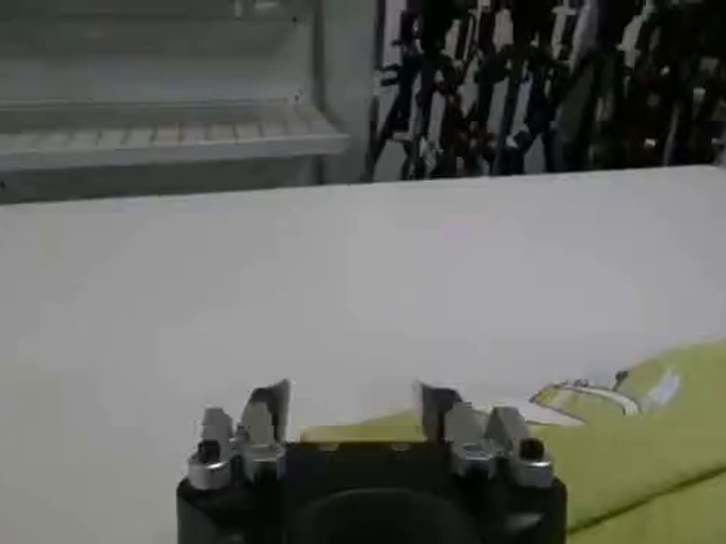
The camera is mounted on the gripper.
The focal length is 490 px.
**Question:** How far off is the spot at column 188, row 36 from whoever took this picture? No need to be exact.
**Answer:** 4 feet

**Question:** distance camera the spot at column 667, row 68
No need to be exact.
**Answer:** 5 feet

**Question:** Range to the spot at column 683, row 45? No need to be exact.
**Answer:** 5 feet

**Question:** depth from camera for the spot at column 700, row 77
No need to be exact.
**Answer:** 5 feet

**Question:** dist the spot at column 683, row 45 to the spot at column 367, row 385? No need to be exact.
**Answer:** 5 feet

**Question:** Estimate the camera's range to the spot at column 367, row 385. No need to be exact.
**Answer:** 1 foot

